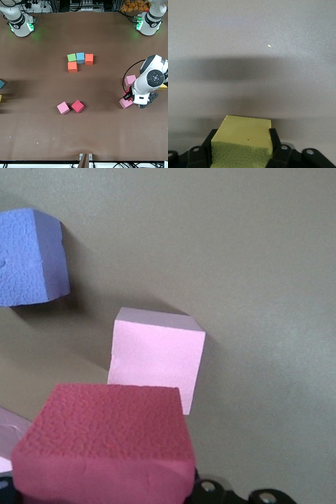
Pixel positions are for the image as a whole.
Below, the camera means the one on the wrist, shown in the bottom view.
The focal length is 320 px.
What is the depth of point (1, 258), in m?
0.20
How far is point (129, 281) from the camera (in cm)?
26.3
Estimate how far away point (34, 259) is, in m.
0.20
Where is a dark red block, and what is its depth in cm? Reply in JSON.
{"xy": [107, 461], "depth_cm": 9.9}
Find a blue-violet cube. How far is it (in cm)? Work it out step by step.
Location: (6, 258)
Endpoints: (1, 212), (14, 305)
Apparent size = √((14 - 1)² + (305 - 212)²) = 94 px
Physical size ≈ 5.8 cm
Distance = focal length · physical size / apparent size = 320 · 5.8 / 94 = 19.7 cm
